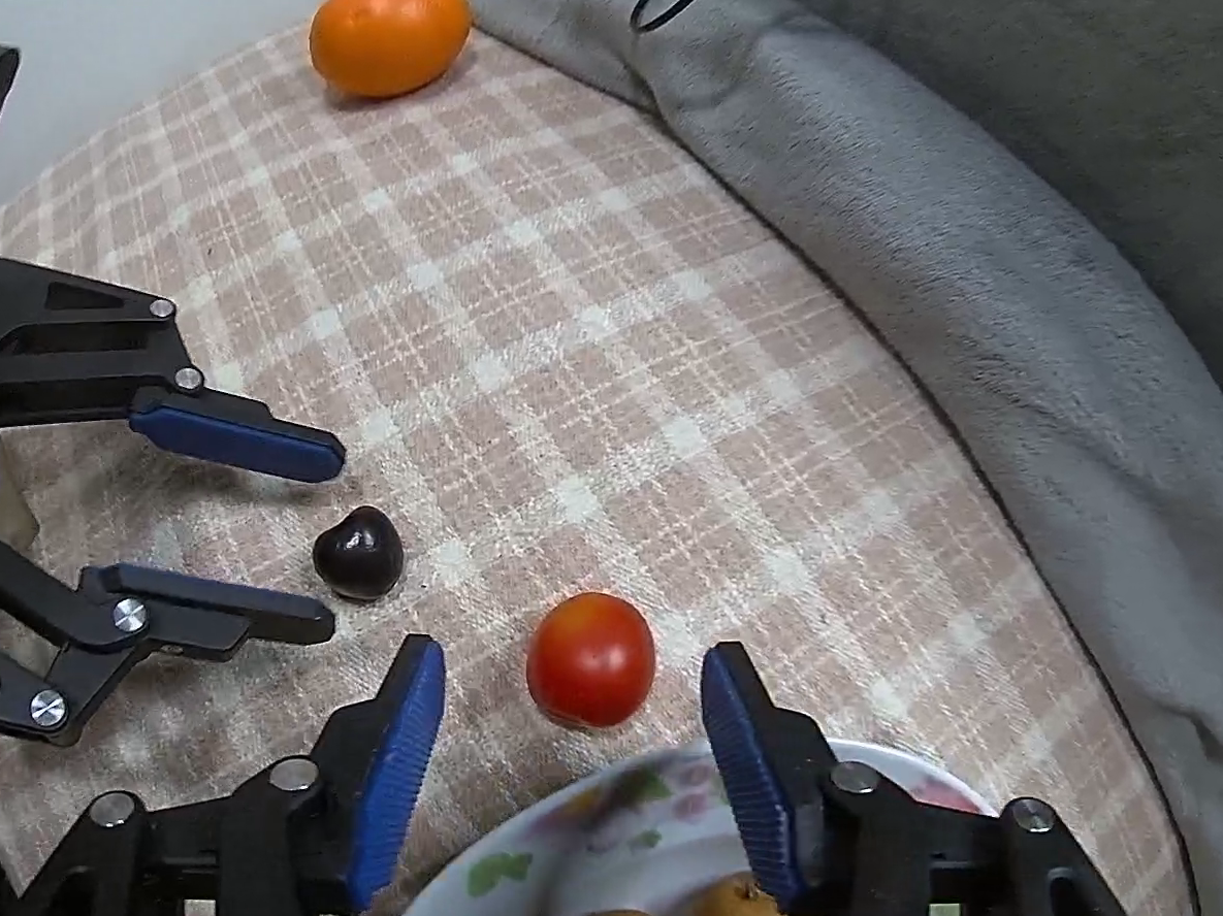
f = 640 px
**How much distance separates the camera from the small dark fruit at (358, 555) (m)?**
Looks like 0.155 m.

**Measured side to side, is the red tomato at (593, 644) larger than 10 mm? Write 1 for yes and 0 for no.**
1

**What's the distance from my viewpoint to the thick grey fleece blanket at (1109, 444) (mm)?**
Maybe 141 mm.

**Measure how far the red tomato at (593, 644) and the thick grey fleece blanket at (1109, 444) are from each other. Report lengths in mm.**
Straight line: 167 mm.

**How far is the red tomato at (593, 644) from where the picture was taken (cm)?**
14.0 cm from the camera.

